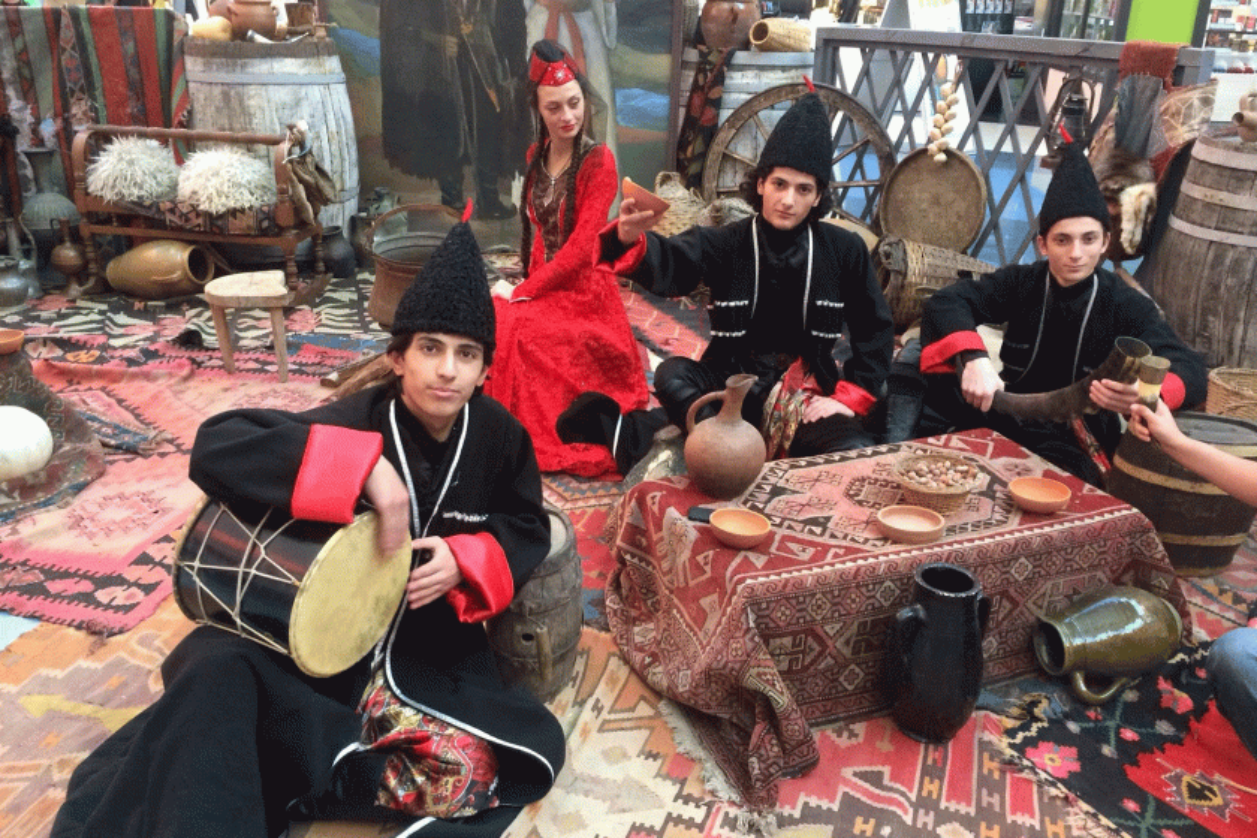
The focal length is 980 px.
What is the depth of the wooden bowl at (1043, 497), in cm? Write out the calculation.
Endpoints: (1008, 488), (1070, 498)
True size ≈ 18.2 cm
Apparent size = √((1070 - 1008)² + (498 - 488)²) = 63 px
Depth = focal length · true size / apparent size = 980 · 18.2 / 63 = 283.1 cm
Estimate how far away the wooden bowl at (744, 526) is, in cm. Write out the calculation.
Endpoints: (710, 528), (771, 528)
True size ≈ 16.3 cm
Apparent size = 771 - 710 = 61 px
Depth = focal length · true size / apparent size = 980 · 16.3 / 61 = 261.9 cm
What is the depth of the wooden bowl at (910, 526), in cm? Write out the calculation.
Endpoints: (876, 520), (944, 528)
True size ≈ 19.0 cm
Apparent size = √((944 - 876)² + (528 - 520)²) = 68 px
Depth = focal length · true size / apparent size = 980 · 19.0 / 68 = 273.8 cm
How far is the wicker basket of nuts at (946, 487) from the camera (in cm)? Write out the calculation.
Endpoints: (898, 480), (987, 480)
True size ≈ 25.6 cm
Apparent size = 987 - 898 = 89 px
Depth = focal length · true size / apparent size = 980 · 25.6 / 89 = 281.9 cm
